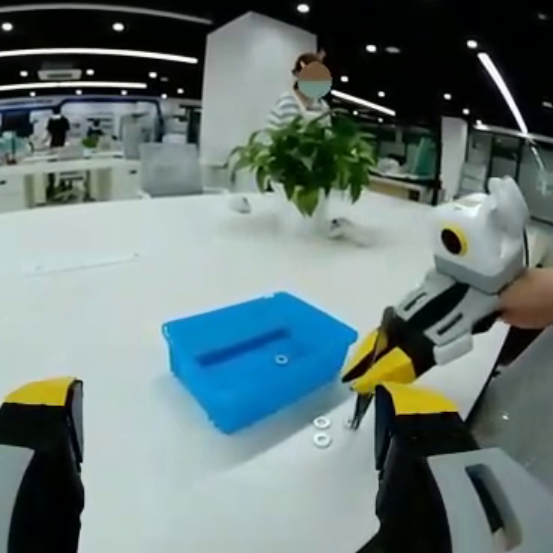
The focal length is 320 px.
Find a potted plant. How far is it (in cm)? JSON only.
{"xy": [310, 160], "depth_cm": 70.9}
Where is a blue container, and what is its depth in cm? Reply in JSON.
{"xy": [250, 358], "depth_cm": 33.1}
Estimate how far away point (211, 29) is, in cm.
360.2
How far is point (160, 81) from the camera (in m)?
4.84
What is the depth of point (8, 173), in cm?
202.0
